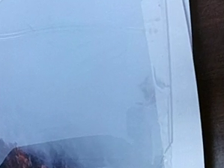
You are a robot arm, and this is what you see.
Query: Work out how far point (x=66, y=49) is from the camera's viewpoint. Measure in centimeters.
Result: 18.5 cm.
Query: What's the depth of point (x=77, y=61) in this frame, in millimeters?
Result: 179 mm.
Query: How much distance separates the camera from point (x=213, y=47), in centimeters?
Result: 11.9 cm.
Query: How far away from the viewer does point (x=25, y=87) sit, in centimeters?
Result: 22.8 cm.
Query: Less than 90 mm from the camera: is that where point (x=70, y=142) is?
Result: No.
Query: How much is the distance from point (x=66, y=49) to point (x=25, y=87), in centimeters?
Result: 6.9 cm.
